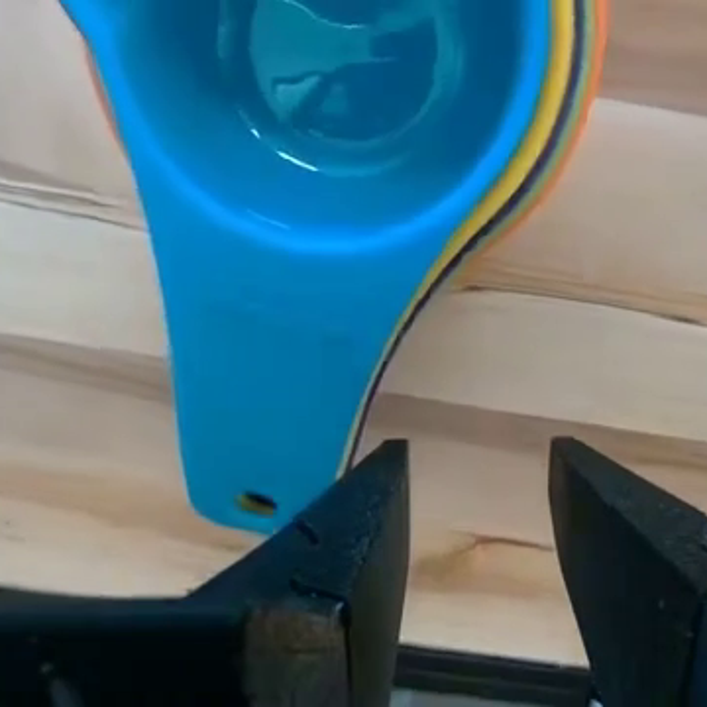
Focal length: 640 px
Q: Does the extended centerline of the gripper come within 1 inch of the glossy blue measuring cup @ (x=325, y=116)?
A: No.
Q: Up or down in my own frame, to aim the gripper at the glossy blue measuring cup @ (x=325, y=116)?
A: Up.
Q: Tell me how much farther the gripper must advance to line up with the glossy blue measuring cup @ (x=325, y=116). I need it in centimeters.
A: 5.3 centimeters.
